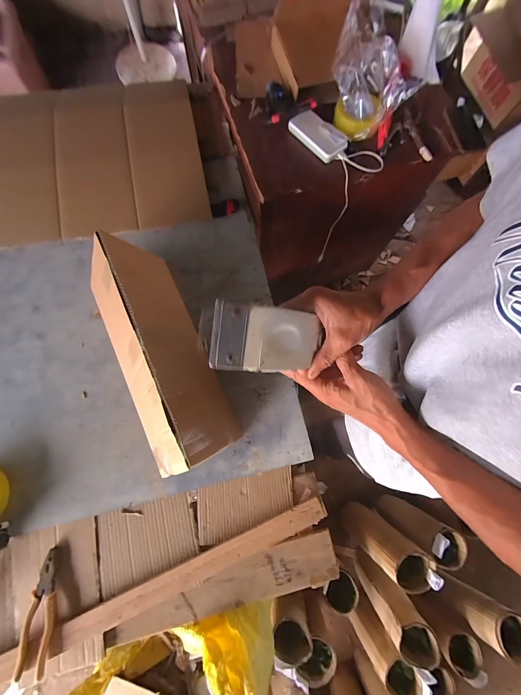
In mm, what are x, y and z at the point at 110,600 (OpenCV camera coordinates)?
(-287, 484, 518)

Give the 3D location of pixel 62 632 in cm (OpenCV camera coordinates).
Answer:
(-36.1, 52.0, 49.4)

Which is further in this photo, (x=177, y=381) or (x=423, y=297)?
(x=177, y=381)

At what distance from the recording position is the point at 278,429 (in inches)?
24.21

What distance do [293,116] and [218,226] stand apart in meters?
0.38

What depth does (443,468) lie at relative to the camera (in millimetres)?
284

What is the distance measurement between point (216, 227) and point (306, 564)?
84.4 cm

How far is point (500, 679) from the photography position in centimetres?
113.6

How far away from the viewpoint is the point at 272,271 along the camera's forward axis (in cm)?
113.0

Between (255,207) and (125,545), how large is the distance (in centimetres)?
90.5

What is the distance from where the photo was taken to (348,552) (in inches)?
49.34

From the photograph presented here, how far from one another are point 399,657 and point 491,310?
47.17 inches

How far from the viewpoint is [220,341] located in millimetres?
261

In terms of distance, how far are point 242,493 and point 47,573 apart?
1.286ft

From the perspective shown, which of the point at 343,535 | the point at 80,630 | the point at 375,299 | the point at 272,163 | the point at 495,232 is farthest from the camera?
the point at 343,535

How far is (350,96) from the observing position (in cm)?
72.8

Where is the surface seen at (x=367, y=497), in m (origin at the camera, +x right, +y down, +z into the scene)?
(0.484, 0.679, 1.222)

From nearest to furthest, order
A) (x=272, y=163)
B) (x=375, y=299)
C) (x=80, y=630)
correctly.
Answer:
(x=375, y=299)
(x=80, y=630)
(x=272, y=163)

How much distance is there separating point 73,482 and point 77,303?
426mm

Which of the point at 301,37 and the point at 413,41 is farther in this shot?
the point at 301,37

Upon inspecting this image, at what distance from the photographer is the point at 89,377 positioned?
637 millimetres

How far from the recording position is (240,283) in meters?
0.75

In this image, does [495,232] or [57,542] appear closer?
[495,232]
